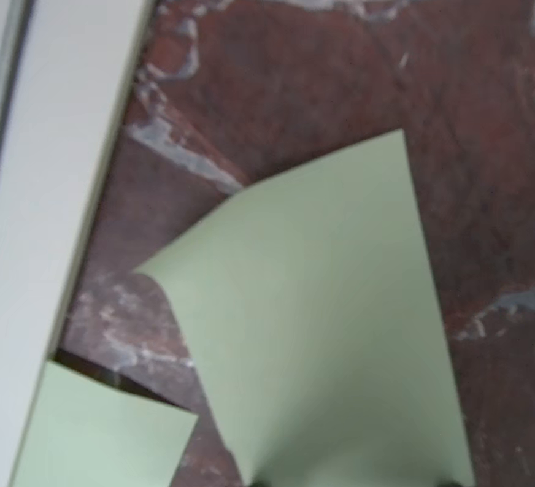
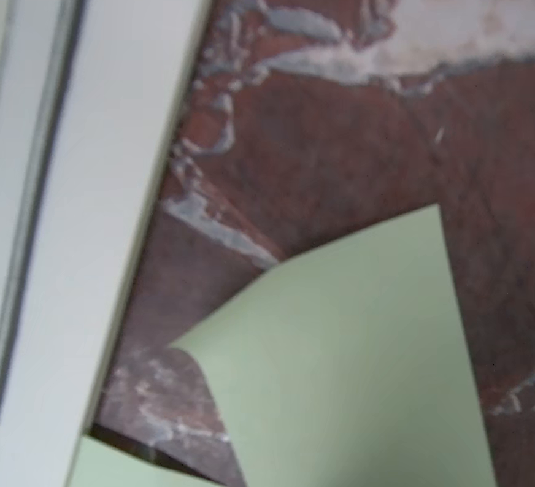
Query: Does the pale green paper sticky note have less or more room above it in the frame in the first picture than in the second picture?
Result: less
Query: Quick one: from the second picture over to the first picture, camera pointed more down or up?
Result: down
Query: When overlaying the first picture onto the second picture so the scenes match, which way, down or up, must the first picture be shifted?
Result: down
